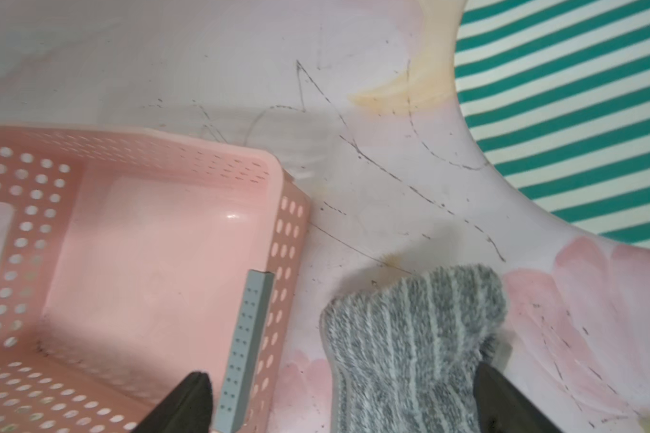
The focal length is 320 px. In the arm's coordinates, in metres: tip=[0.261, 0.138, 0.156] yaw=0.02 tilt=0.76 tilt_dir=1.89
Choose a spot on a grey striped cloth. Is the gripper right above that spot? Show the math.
Grey striped cloth: pixel (415, 346)
Going straight down, the gripper lands at: (386, 343)
Error right in the picture ≈ 0.016 m
Error up in the picture ≈ 0.000 m
Picture right, in the arm's axes = (cos(yaw), sin(yaw)) = (cos(0.02), sin(0.02)) = (1.000, 0.020)
Picture up, in the arm's axes = (-sin(yaw), cos(yaw)) = (-0.020, 1.000)
Move = error right × picture right + error up × picture up = 0.016 × (1.000, 0.020) + 0.000 × (-0.020, 1.000) = (0.016, 0.000) m
Target = tip + move = (0.261, 0.138) + (0.016, 0.000) = (0.277, 0.138) m
Distance to move = √(0.016² + 0.000²) = 0.016 m
Lined up (within 0.02 m)? 0.016 < 0.02, so yes
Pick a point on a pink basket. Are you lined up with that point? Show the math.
Pink basket: pixel (181, 143)
Going straight down, the gripper lands at: (386, 343)
Error right in the picture ≈ -0.128 m
Error up in the picture ≈ 0.117 m
Picture right, in the arm's axes = (cos(yaw), sin(yaw)) = (cos(0.02), sin(0.02)) = (1.000, 0.020)
Picture up, in the arm's axes = (-sin(yaw), cos(yaw)) = (-0.020, 1.000)
Move = error right × picture right + error up × picture up = -0.128 × (1.000, 0.020) + 0.117 × (-0.020, 1.000) = (-0.130, 0.114) m
Target = tip + move = (0.261, 0.138) + (-0.130, 0.114) = (0.131, 0.252) m
Distance to move = √((-0.130)² + 0.114²) = 0.173 m
Lined up (within 0.02 m)? 0.173 ≥ 0.02, so no
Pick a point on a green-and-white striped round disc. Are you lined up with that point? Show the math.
Green-and-white striped round disc: pixel (627, 87)
Going straight down, the gripper lands at: (386, 343)
Error right in the picture ≈ 0.164 m
Error up in the picture ≈ 0.154 m
Picture right, in the arm's axes = (cos(yaw), sin(yaw)) = (cos(0.02), sin(0.02)) = (1.000, 0.020)
Picture up, in the arm's axes = (-sin(yaw), cos(yaw)) = (-0.020, 1.000)
Move = error right × picture right + error up × picture up = 0.164 × (1.000, 0.020) + 0.154 × (-0.020, 1.000) = (0.161, 0.157) m
Target = tip + move = (0.261, 0.138) + (0.161, 0.157) = (0.422, 0.295) m
Distance to move = √(0.161² + 0.157²) = 0.225 m
Lined up (within 0.02 m)? 0.225 ≥ 0.02, so no
